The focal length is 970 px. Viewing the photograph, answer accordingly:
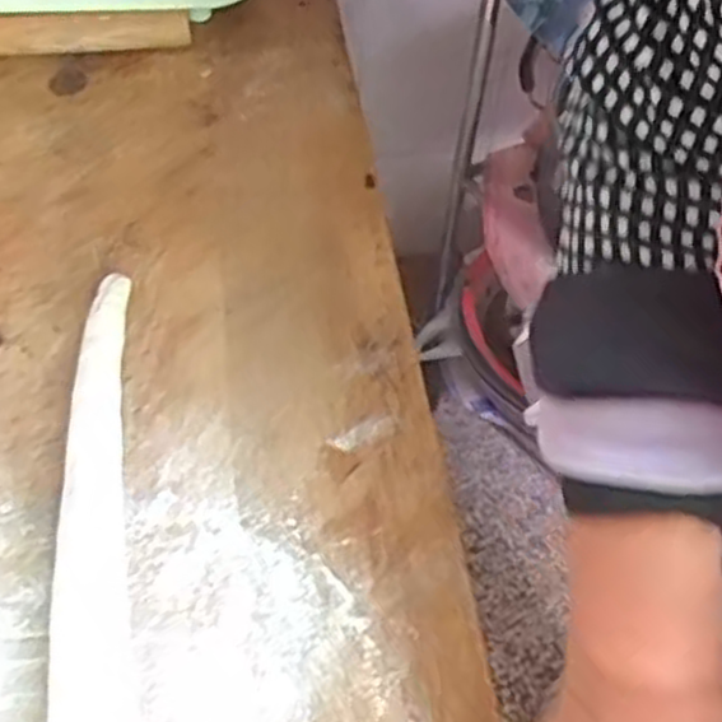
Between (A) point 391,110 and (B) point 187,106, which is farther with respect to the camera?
(A) point 391,110

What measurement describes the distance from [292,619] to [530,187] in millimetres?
813

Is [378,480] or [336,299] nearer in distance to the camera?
[378,480]

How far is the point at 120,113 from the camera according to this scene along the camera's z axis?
65.3 centimetres

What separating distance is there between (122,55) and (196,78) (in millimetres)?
60

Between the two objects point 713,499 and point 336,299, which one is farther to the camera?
point 336,299

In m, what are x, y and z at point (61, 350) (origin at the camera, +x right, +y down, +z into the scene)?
(-0.163, -0.007, 0.531)

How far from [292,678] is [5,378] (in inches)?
8.76

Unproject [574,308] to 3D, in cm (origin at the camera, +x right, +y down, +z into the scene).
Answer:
(8.1, -2.0, 36.7)

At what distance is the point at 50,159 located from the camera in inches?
24.53

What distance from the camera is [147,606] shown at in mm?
449

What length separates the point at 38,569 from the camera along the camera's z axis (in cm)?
45.7

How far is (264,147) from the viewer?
63.2 cm

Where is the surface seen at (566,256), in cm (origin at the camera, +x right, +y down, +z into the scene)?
(8.0, -4.1, 37.7)

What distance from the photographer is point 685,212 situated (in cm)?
34.2

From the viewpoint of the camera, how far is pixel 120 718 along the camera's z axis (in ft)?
1.371

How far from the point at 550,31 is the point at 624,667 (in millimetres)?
655

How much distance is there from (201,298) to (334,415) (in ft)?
0.361

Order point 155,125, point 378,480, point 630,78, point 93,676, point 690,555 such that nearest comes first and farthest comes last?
point 630,78 → point 690,555 → point 93,676 → point 378,480 → point 155,125

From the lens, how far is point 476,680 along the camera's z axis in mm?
430

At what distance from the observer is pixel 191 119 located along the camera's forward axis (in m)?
0.647

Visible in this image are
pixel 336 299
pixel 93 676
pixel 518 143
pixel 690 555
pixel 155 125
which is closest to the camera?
pixel 690 555

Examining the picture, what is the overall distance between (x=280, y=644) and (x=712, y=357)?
0.731ft
